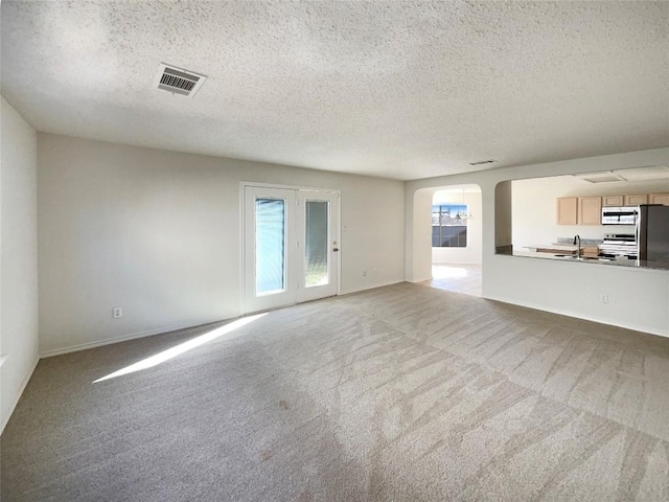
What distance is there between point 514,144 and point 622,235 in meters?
5.41

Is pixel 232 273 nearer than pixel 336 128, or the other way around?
pixel 336 128

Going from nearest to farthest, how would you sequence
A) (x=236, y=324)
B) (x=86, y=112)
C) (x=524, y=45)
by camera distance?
(x=524, y=45), (x=86, y=112), (x=236, y=324)

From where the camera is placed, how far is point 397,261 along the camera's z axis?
6.99 meters

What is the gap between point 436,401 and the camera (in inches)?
91.4

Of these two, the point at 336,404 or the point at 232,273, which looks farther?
the point at 232,273

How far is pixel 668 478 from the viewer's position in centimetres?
161

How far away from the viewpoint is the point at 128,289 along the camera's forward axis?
356cm

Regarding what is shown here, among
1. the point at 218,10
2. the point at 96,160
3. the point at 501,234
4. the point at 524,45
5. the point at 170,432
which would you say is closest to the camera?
the point at 218,10

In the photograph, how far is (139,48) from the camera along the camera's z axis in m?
1.60

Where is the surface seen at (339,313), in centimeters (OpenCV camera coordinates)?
(8, 100, 463)

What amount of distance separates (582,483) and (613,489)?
13 cm

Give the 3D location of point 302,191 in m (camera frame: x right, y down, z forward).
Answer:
(-0.57, -1.05, 5.13)

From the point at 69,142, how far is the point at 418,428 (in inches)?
173

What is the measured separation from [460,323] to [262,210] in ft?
11.4

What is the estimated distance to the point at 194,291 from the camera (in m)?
4.07

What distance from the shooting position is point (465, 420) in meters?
2.09

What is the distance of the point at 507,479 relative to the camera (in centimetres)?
161

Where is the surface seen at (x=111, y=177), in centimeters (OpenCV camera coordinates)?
(-264, -87, 341)

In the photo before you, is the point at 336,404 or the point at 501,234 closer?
the point at 336,404

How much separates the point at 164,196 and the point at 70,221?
3.22 ft

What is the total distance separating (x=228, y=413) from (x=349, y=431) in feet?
3.09

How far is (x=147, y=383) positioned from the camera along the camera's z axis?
103 inches
